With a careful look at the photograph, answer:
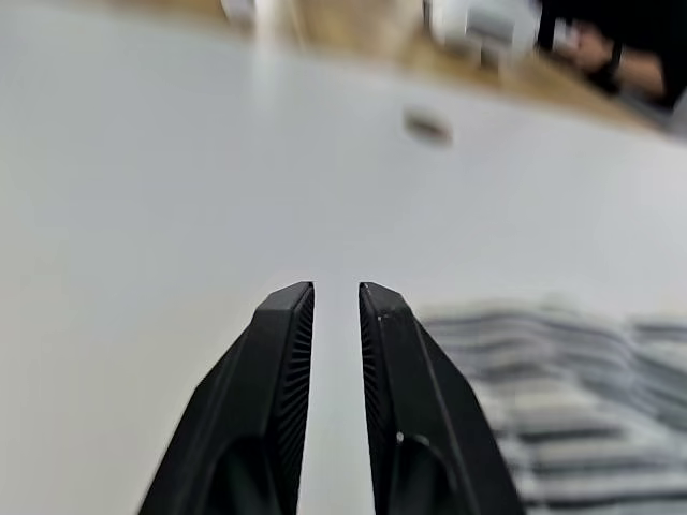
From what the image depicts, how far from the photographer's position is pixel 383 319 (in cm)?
7.2

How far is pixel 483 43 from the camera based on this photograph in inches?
20.89

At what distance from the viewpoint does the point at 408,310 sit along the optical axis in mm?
79

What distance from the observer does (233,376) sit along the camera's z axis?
61 millimetres

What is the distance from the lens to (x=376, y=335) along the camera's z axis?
0.069m

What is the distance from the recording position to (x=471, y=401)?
0.193 ft

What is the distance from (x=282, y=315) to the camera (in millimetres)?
73

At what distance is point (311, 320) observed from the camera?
8.4cm
